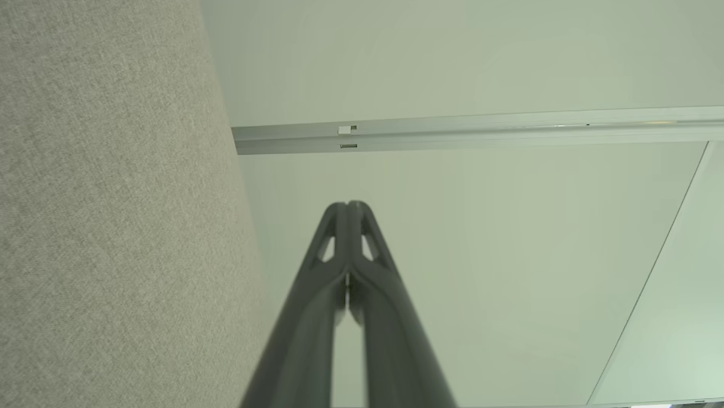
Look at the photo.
Judging by eye, pixel (695, 319) is 0.99 m from the camera.
Judging by eye, pixel (56, 383) is 0.16 m from the camera.
The depth of pixel (573, 9) is 0.61 m.
Between pixel (116, 313) and pixel (221, 196), the one more in the foreground is pixel (116, 313).
Pixel (695, 319) and pixel (116, 313) sit about 1.31 m from each other.
The z-distance from the camera to pixel (206, 396) is 0.32 m.
